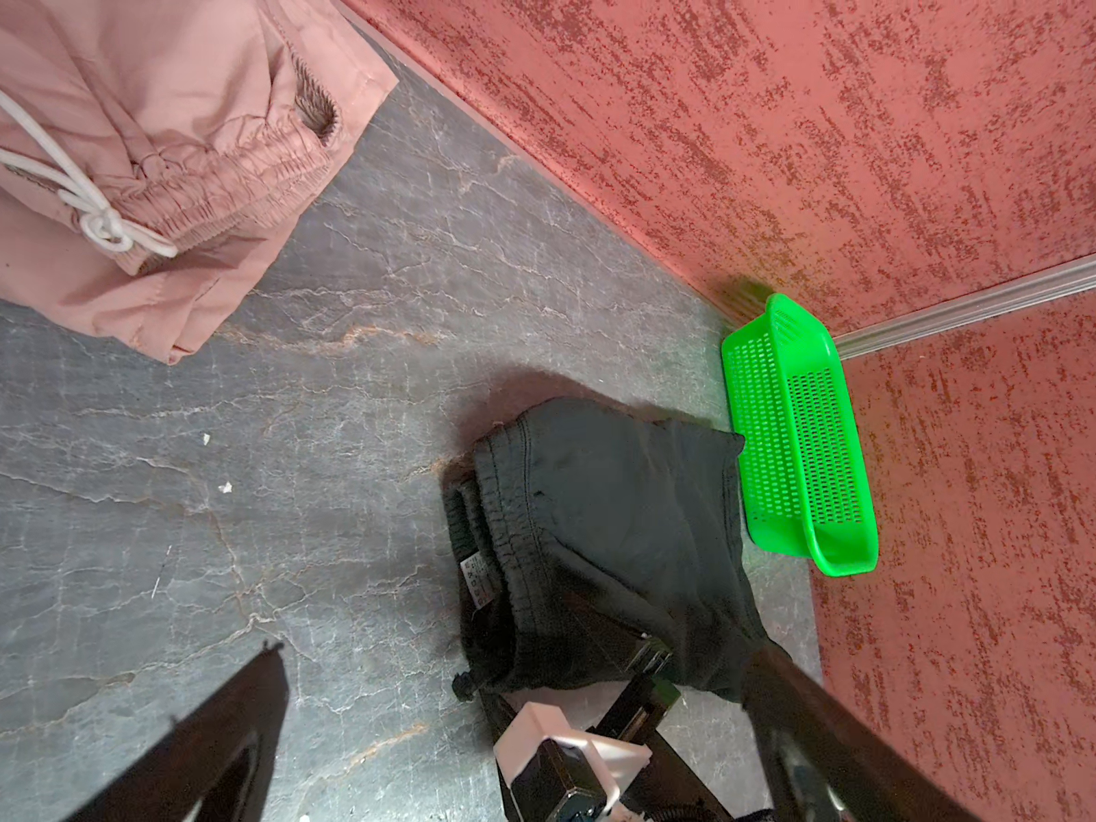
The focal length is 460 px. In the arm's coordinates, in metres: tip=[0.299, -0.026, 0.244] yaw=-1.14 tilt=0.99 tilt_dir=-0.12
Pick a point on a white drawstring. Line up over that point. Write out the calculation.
White drawstring: at (107, 229)
Where the gripper would land: (253, 614)
Gap right in the picture: about -0.100 m
Gap up in the picture: about 0.169 m
Picture right, in the arm's axes = (cos(yaw), sin(yaw)) = (cos(-1.14), sin(-1.14)) = (0.418, -0.909)
Picture up, in the arm's axes = (-sin(yaw), cos(yaw)) = (0.909, 0.418)
Move = gap right * picture right + gap up * picture up = -0.100 * (0.418, -0.909) + 0.169 * (0.909, 0.418) = (0.112, 0.162) m
Target = tip + move = (0.299, -0.026) + (0.112, 0.162) = (0.411, 0.136) m
Length of the move = sqrt(0.112^2 + 0.162^2) = 0.197 m
Already lined up (within 0.02 m)? 0.197 >= 0.02, so no
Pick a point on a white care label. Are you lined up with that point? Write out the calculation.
White care label: at (477, 569)
Where the gripper would land: (253, 614)
Gap right in the picture: about 0.147 m
Gap up in the picture: about 0.024 m
Picture right, in the arm's axes = (cos(yaw), sin(yaw)) = (cos(-1.14), sin(-1.14)) = (0.418, -0.909)
Picture up, in the arm's axes = (-sin(yaw), cos(yaw)) = (0.909, 0.418)
Move = gap right * picture right + gap up * picture up = 0.147 * (0.418, -0.909) + 0.024 * (0.909, 0.418) = (0.083, -0.124) m
Target = tip + move = (0.299, -0.026) + (0.083, -0.124) = (0.382, -0.150) m
Length of the move = sqrt(0.083^2 + (-0.124)^2) = 0.149 m
Lined up (within 0.02 m)? 0.149 >= 0.02, so no
